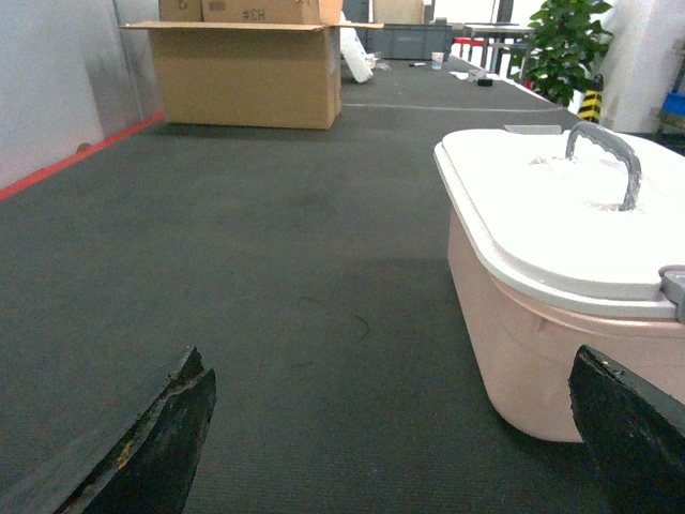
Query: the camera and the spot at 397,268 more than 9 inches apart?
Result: yes
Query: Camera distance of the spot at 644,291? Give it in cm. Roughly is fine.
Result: It's about 23 centimeters away.
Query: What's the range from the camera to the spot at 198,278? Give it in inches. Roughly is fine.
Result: Its depth is about 20 inches.
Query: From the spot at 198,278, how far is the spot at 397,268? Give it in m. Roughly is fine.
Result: Best guess: 0.24 meters.
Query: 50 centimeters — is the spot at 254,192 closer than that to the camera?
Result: no
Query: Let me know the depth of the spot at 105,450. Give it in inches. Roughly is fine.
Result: Its depth is about 3 inches.
